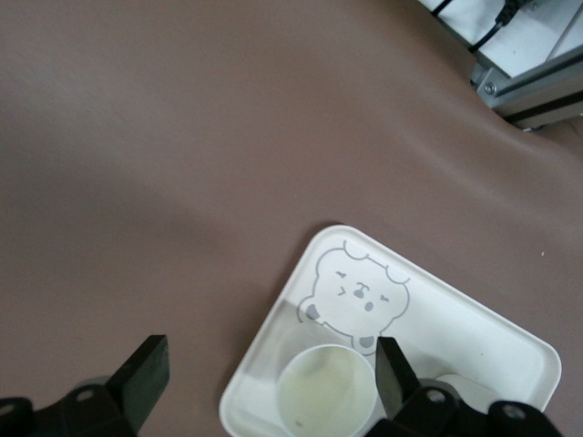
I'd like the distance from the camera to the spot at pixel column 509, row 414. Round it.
Approx. 4 inches.

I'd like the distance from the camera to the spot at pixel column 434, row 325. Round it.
Approx. 14 inches.

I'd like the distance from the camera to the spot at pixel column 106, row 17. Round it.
Approx. 12 inches.

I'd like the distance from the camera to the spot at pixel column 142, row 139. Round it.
Approx. 12 inches.

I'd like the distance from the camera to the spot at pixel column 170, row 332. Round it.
Approx. 13 inches.

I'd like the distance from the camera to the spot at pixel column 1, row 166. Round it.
Approx. 11 inches.

